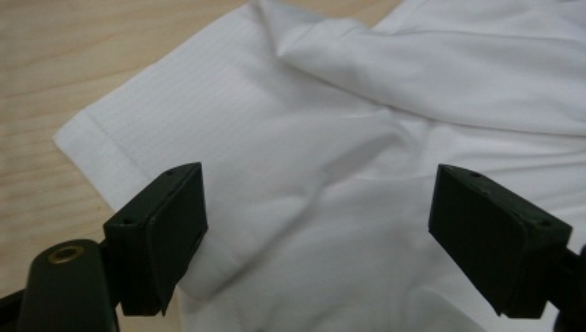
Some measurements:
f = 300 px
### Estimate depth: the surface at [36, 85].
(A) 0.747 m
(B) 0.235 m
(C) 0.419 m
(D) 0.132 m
(D) 0.132 m

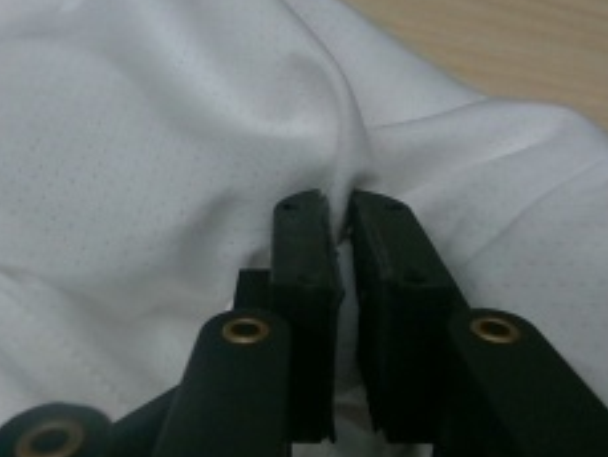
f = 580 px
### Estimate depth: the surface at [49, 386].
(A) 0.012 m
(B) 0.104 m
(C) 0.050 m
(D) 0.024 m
(B) 0.104 m

